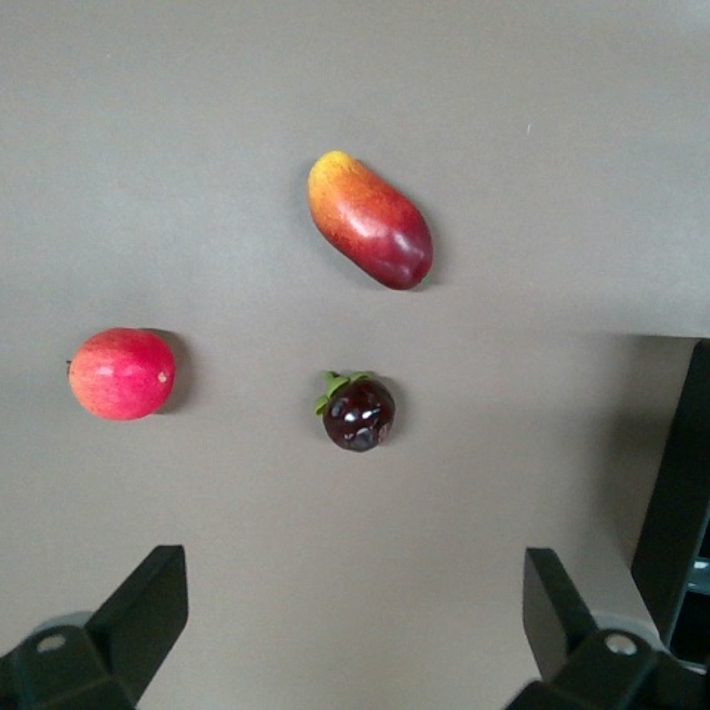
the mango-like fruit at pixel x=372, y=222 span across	0.062 metres
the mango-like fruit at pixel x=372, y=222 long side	0.117 metres
